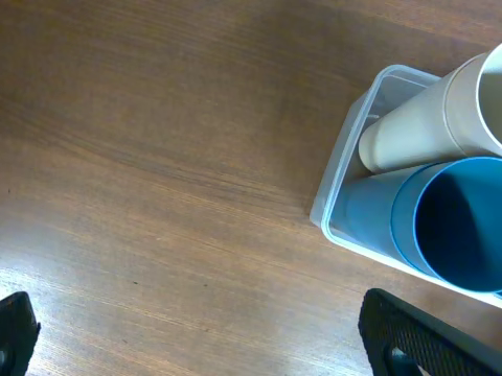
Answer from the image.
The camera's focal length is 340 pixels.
How far in the gripper's pointing direction does the blue cup seen at [464, 203] lie beyond the fingertips? Reply in plain English.

It's 0.177 m.

From the tips of the fingers, how far forward along the approach axis is the container seen at [402, 81]? Reply in plain English.

0.270 m from the fingertips.

Move the jaws to point at the container seen at [402, 81]: how far each way? Reply in plain English.

Roughly 0.196 m to the right and 0.021 m up.

Need to know: does aligning with the blue cup seen at [464, 203] require a leftward move of the jaws?

no

